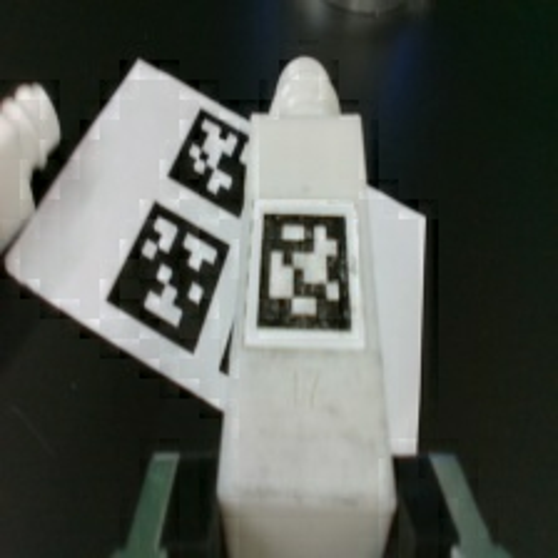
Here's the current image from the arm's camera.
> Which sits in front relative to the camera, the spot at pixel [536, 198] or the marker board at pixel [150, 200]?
The marker board at pixel [150, 200]
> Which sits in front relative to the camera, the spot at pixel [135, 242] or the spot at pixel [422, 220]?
The spot at pixel [135, 242]
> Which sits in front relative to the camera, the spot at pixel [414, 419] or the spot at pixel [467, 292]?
The spot at pixel [414, 419]
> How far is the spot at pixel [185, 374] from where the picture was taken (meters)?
Approximately 0.187 meters
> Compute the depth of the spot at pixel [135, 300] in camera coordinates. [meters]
Approximately 0.200 meters
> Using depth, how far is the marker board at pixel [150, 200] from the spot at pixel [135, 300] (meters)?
Approximately 0.044 meters
